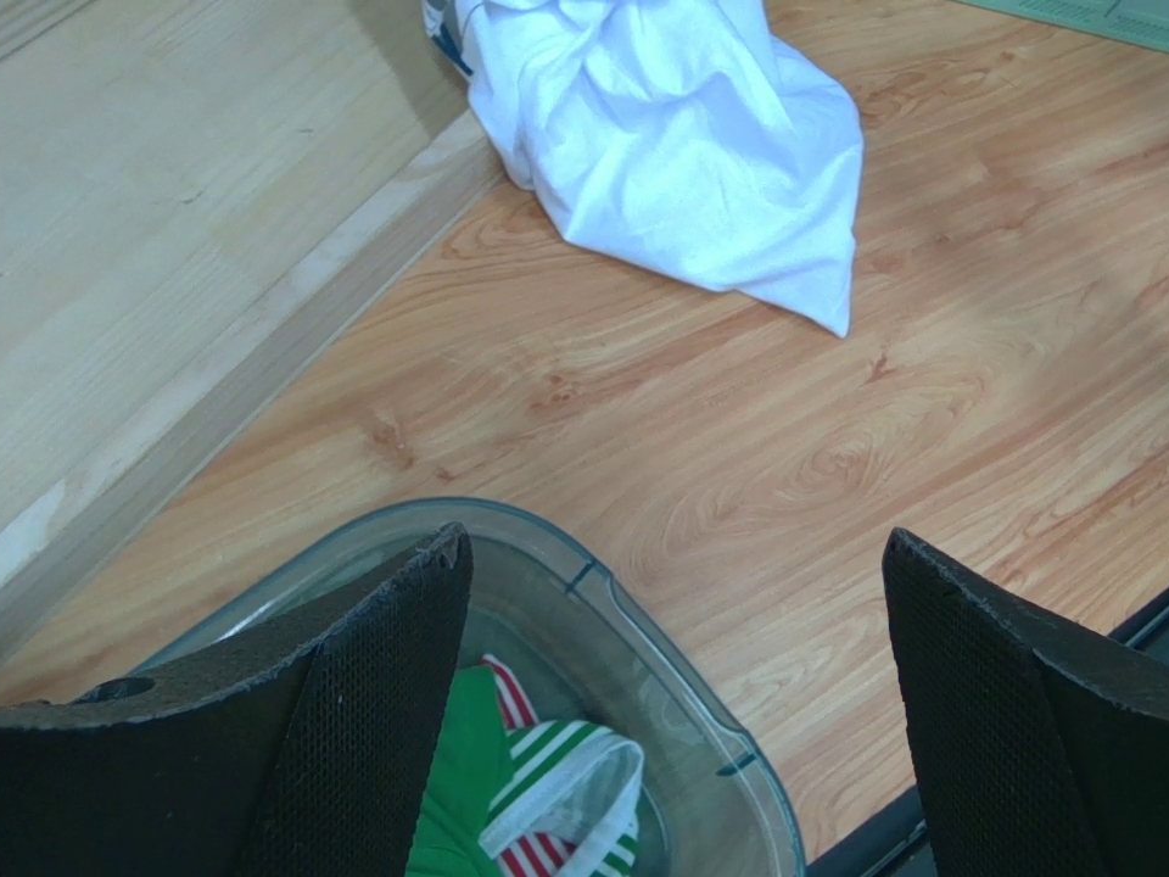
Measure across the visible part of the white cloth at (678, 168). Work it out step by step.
Physical size ≈ 21.1 cm
Opposite edges: (507, 168), (860, 168)
Size in the image = 860 − 507 = 353 px
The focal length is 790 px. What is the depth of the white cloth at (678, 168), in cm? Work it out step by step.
Depth = focal length × physical size ÷ size in the image = 790 × 21.1 ÷ 353 = 47.2 cm
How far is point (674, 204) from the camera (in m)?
0.436
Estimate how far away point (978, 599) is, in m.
0.104
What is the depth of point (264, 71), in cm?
43.8
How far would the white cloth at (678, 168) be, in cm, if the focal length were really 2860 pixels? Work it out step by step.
Depth = focal length × physical size ÷ size in the image = 2860 × 21.1 ÷ 353 = 171.0 cm
